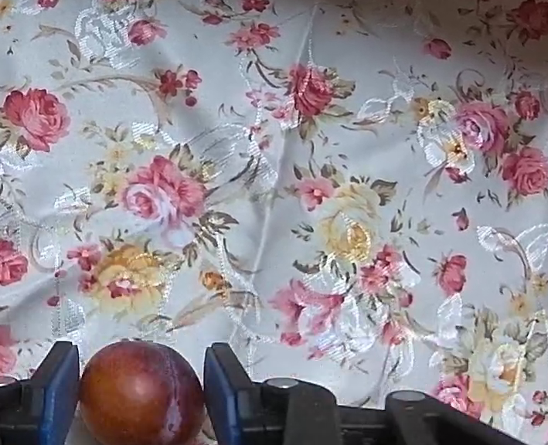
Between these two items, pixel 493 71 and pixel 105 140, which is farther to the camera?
pixel 493 71

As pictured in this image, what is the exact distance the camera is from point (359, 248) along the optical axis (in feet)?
0.697

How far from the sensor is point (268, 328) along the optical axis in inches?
7.69

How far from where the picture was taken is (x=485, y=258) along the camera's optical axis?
22.7 centimetres

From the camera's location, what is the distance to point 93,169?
195mm

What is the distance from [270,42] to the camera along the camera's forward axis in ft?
0.746

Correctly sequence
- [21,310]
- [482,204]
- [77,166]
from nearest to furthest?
[21,310] < [77,166] < [482,204]

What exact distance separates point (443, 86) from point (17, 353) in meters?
0.203

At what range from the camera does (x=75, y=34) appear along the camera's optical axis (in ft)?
0.682

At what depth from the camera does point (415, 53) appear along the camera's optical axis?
0.248 metres

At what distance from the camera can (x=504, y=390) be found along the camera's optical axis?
0.700 feet

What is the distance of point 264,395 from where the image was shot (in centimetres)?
10.9

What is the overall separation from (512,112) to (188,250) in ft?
0.534

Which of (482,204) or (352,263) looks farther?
(482,204)

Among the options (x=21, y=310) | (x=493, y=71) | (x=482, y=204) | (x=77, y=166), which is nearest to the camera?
(x=21, y=310)

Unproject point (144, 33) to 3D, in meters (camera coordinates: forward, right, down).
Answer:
(0.211, -0.048, -0.073)

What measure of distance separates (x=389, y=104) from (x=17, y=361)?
0.571 feet

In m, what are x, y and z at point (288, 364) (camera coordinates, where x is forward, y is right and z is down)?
(0.194, 0.006, 0.048)

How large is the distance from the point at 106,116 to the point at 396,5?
0.144 metres

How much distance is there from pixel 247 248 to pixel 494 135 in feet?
0.413

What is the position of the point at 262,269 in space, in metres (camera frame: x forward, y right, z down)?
(0.198, -0.004, 0.016)

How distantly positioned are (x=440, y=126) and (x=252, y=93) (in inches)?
3.30

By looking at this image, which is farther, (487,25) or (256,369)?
(487,25)
